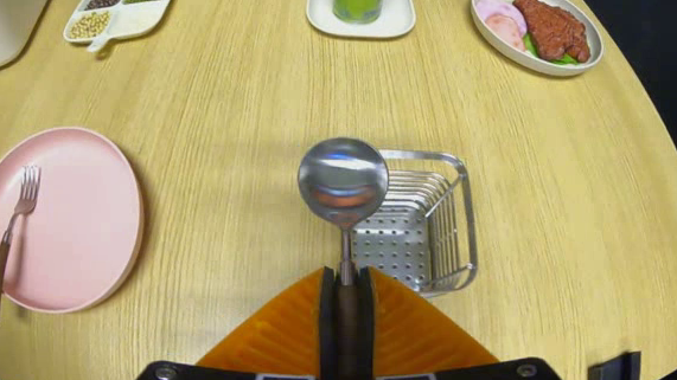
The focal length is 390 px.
range to the white coaster at x=319, y=10: 42.8 cm
est. distance the point at x=338, y=117 to the white coaster at x=319, y=10: 18.6 cm
deeper object, the pink plate at x=77, y=223 vs the round wooden table at x=243, y=64: The round wooden table
